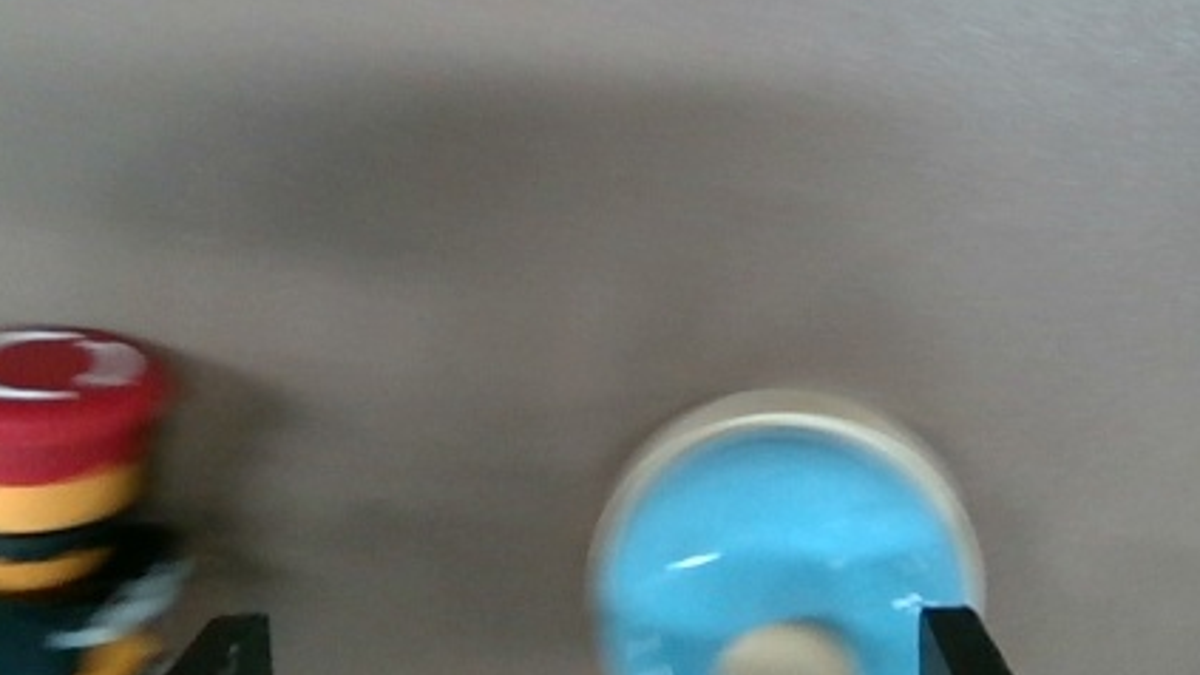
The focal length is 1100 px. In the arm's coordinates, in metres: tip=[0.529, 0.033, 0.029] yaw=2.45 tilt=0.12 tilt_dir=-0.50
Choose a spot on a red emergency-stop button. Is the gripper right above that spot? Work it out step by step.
Red emergency-stop button: at (21, 404)
Where the gripper would land: (604, 604)
Error right in the image ~ -0.092 m
Error up in the image ~ 0.031 m
Image right, in the arm's axes = (cos(yaw), sin(yaw)) = (cos(2.45), sin(2.45)) = (-0.770, 0.638)
Image up, in the arm's axes = (-sin(yaw), cos(yaw)) = (-0.638, -0.770)
Move = error right * image right + error up * image up = -0.092 * (-0.770, 0.638) + 0.031 * (-0.638, -0.770) = (0.051, -0.083) m
Target = tip + move = (0.529, 0.033) + (0.051, -0.083) = (0.580, -0.050) m
Length of the move = sqrt(0.051**2 + (-0.083)**2) = 0.097 m
Lined up (within 0.02 m)? 0.097 >= 0.02, so no
